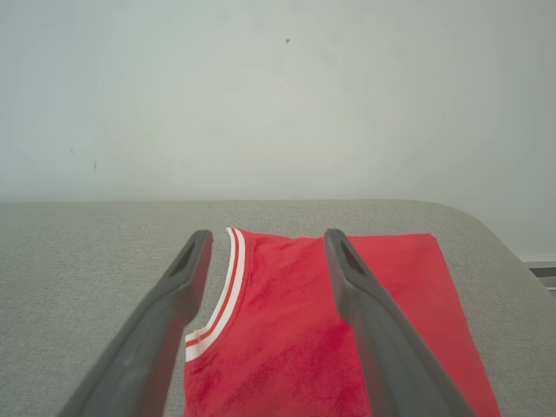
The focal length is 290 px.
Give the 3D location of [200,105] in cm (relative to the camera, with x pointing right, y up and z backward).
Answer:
(-12.3, 16.3, -46.1)

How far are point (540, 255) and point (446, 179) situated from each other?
0.320 metres

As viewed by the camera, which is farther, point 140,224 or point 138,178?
point 138,178

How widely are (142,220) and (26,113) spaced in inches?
13.21

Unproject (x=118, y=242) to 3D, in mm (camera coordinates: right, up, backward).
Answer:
(-179, -38, -314)

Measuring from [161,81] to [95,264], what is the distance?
0.298 meters

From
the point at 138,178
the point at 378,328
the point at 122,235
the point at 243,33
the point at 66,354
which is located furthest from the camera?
the point at 138,178

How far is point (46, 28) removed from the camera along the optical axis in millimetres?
416

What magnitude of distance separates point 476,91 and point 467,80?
2.4 cm

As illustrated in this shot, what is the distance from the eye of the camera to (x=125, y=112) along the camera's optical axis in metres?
0.472

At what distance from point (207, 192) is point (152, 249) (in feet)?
0.791

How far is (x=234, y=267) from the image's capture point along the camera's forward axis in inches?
9.57

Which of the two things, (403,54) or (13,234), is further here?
(403,54)

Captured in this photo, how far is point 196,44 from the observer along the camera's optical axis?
42.0cm

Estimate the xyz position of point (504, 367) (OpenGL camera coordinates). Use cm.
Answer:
(17.0, -11.9, -19.9)

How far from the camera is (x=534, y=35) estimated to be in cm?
38.8

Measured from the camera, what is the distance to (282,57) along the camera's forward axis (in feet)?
1.385

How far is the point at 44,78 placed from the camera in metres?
0.451

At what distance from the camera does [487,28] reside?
38.9 centimetres

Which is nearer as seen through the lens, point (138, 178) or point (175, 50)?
point (175, 50)

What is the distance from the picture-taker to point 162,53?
42.8 cm

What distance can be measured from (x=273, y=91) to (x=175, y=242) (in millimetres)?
273

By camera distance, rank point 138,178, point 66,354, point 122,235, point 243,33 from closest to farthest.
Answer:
1. point 66,354
2. point 122,235
3. point 243,33
4. point 138,178
